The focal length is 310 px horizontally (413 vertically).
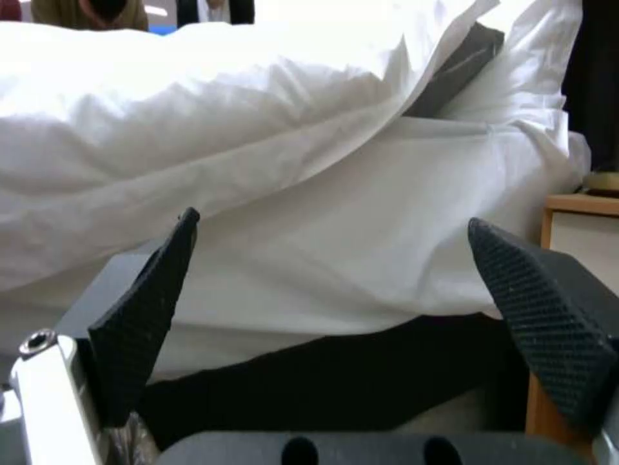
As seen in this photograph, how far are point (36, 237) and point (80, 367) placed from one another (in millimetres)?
140

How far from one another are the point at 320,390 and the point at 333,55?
0.782 ft

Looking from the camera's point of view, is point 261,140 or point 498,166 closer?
point 261,140

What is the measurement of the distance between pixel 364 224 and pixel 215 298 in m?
0.140

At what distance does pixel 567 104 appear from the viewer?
549mm

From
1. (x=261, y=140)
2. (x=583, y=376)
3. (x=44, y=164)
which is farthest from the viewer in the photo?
(x=261, y=140)

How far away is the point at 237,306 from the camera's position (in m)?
0.253

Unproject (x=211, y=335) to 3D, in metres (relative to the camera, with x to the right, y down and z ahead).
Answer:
(-0.080, 0.063, 0.254)

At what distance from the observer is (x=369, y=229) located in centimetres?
29.6

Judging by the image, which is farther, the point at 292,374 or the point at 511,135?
the point at 511,135

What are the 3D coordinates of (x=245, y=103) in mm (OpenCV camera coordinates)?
(-45, -67, 215)

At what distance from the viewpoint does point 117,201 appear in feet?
0.611

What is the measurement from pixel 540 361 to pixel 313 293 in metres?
0.197

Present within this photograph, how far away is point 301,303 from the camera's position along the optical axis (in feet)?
0.896

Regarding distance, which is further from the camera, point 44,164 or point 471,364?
point 471,364

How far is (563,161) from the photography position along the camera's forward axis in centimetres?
43.4

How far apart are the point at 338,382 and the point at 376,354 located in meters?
0.049

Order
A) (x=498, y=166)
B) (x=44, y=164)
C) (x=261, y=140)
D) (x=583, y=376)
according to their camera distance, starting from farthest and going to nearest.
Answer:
(x=498, y=166)
(x=261, y=140)
(x=44, y=164)
(x=583, y=376)

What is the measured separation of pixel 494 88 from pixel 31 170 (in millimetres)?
594

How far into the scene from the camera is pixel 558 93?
52.0cm

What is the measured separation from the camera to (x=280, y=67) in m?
0.231

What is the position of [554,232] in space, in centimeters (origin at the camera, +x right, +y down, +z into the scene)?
(31.3, 0.0, 40.0)

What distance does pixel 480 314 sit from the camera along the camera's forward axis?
41.2cm
